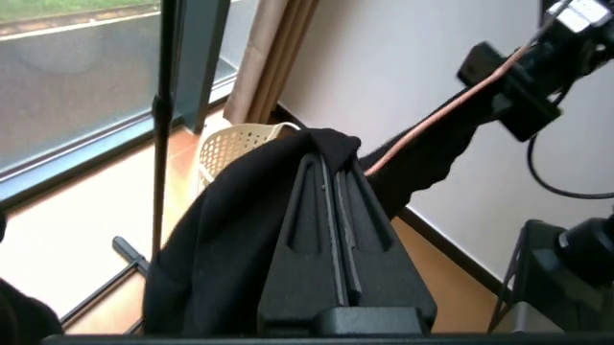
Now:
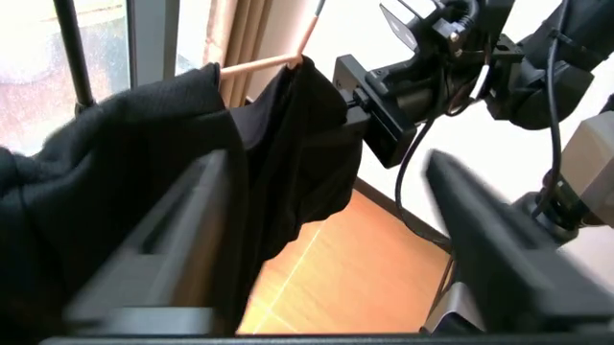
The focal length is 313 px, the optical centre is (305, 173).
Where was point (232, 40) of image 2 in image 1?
[275, 44]
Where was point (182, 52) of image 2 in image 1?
[224, 55]
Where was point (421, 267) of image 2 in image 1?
[443, 284]
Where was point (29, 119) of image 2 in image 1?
[77, 109]
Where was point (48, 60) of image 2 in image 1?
[102, 54]
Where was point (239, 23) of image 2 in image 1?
[283, 29]
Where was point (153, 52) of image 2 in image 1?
[198, 52]
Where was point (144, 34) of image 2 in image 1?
[191, 34]
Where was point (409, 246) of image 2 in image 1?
[431, 262]
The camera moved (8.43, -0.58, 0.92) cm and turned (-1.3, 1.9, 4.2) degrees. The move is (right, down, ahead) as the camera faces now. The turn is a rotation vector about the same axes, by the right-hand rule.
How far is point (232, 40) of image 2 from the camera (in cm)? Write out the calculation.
Match in image 1: (275, 44)
Lens distortion: small
Corrected for the turn = (275, 44) rotated by (1.3, -1.9, -4.2) degrees = (254, 38)
Shift in x = 254 - 232 = 22 px
Pixels from centre = 254 - 305 = -51 px
Depth = (focal length * move right - pixels from centre * move ahead) / shift = (313 * 8.43 - (-51) * 0.92) / 22 = (2638.59 - (-46.92)) / 22 = 2685.51 / 22 = 122.1 cm
